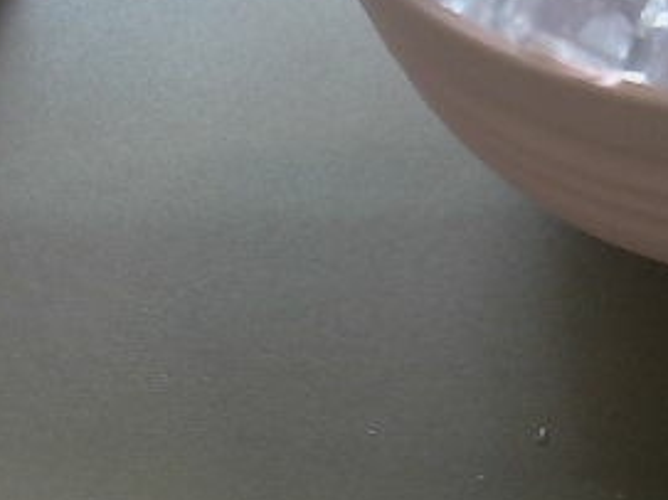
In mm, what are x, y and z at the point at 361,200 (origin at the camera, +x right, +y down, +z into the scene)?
(7, -12, 280)

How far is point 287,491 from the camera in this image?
237 mm

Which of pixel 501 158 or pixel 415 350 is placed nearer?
pixel 501 158

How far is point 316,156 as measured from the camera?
0.29 meters

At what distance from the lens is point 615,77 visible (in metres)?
0.16

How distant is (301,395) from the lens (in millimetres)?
251

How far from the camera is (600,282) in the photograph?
9.99 inches

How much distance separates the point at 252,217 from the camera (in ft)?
0.93

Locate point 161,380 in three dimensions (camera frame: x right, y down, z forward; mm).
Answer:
(-39, 29, 260)

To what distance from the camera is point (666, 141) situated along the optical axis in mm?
161

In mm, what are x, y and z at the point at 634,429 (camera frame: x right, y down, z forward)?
(62, 37, 231)

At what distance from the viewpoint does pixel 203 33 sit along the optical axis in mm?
327

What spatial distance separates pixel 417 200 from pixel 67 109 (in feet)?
0.34

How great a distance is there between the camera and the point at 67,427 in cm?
25.7

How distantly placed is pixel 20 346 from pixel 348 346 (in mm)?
78

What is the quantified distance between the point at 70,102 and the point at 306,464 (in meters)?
0.13

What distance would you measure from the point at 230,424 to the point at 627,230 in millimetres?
99

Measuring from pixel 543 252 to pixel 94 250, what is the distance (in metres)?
0.11
